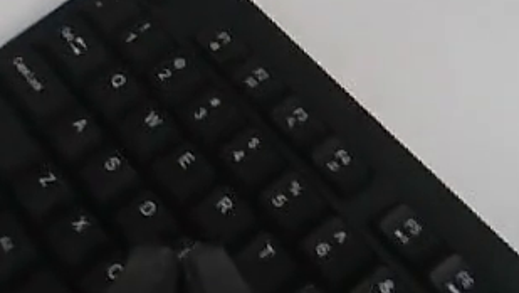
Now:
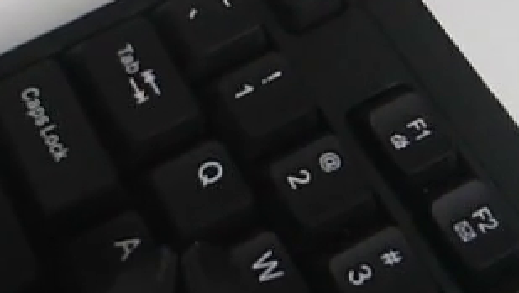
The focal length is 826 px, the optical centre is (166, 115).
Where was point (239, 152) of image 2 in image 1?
[134, 68]
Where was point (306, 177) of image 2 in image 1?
[168, 73]
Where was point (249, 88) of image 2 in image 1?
[134, 35]
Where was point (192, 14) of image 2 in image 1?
[98, 4]
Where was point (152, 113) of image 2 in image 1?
[84, 59]
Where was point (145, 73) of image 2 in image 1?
[77, 39]
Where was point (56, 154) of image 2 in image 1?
[36, 87]
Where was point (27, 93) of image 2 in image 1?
[16, 60]
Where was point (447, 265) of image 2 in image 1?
[246, 100]
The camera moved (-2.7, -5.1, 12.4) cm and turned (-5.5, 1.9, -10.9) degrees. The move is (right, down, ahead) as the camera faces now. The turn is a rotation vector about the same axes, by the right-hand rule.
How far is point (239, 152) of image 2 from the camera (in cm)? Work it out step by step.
Same point in image 1: (134, 68)
Lens distortion: small
With the camera's turn undone = (134, 68) rotated by (5.5, -1.9, 10.9) degrees = (123, -20)
Shift in y = -20 - 152 = -172 px
Pixels from centre = -20 - 115 = -135 px
Depth = (focal length · move down - pixels from centre · move ahead) / shift = (826 · (-5.1) - (-135) · 12.4) / (-172) = (-4212.6 - (-1674)) / (-172) = -2538.6 / (-172) = 14.8 cm
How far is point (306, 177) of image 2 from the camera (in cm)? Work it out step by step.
Same point in image 1: (168, 73)
Lens distortion: small
With the camera's turn undone = (168, 73) rotated by (5.5, -1.9, 10.9) degrees = (156, -8)
Shift in y = -8 - 177 = -185 px
Pixels from centre = -8 - 115 = -123 px
Depth = (focal length · move down - pixels from centre · move ahead) / shift = (826 · (-5.1) - (-123) · 12.4) / (-185) = (-4212.6 - (-1525.2)) / (-185) = -2687.4 / (-185) = 14.5 cm
